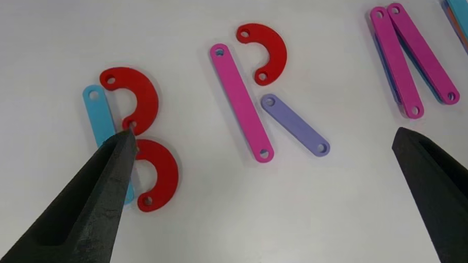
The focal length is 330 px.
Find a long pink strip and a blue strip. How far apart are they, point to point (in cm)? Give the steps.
Long pink strip: pixel (385, 33), depth ≈ 36.1 cm
Blue strip: pixel (97, 105), depth ≈ 32.3 cm
Difference in the image plane ≈ 31.0 cm
Depth difference = 36.1 - 32.3 = 3.8 cm
Total distance = sqrt(difference in the image plane^2 + depth difference^2) = sqrt(31.0^2 + 3.8^2) = 31.2 cm
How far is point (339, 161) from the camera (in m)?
0.348
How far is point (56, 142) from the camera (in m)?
0.326
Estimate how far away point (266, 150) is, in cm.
33.7
